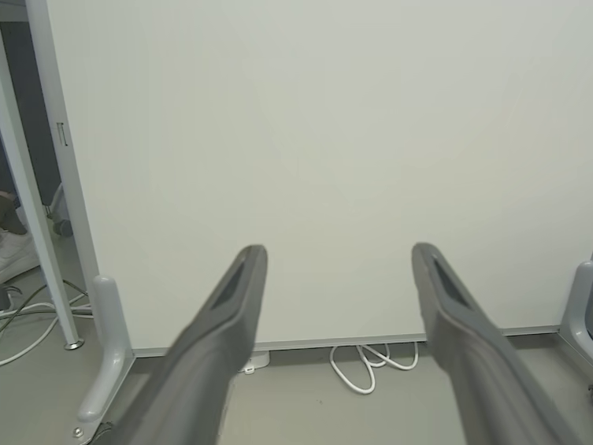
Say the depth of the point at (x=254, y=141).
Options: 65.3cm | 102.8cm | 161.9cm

65.3cm

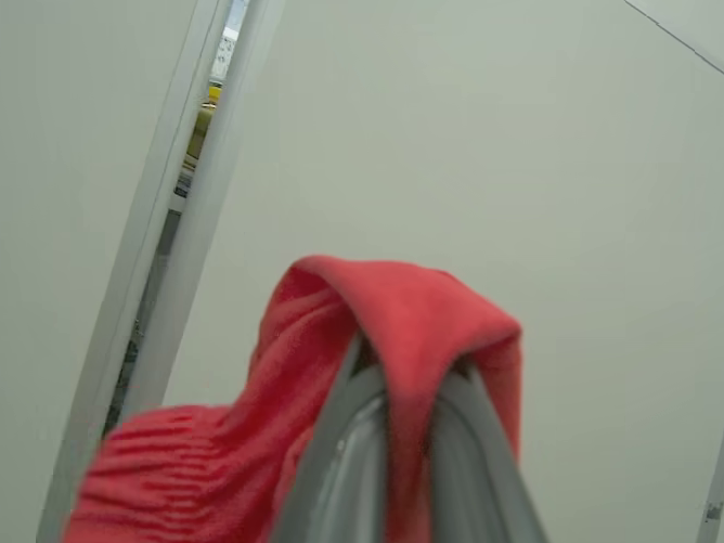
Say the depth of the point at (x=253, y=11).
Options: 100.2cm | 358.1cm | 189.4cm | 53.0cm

53.0cm

